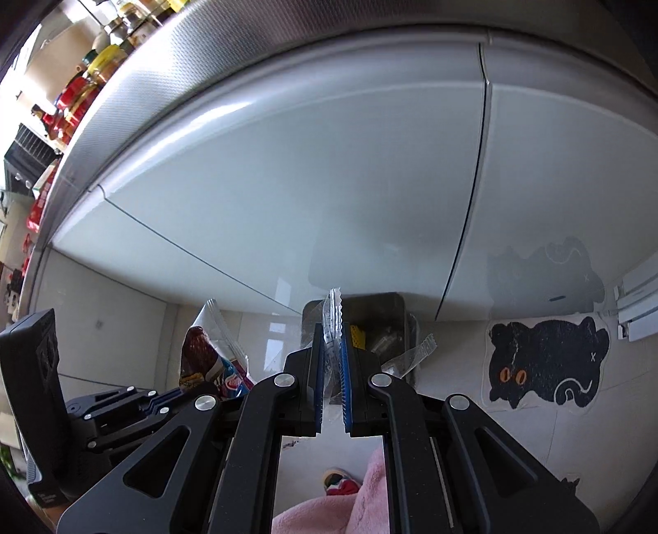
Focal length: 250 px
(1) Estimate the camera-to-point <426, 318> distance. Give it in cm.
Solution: 62.8
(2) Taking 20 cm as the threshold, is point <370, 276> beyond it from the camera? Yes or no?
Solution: Yes.
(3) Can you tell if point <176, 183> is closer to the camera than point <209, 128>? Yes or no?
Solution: No.
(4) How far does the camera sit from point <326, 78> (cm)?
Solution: 10.1
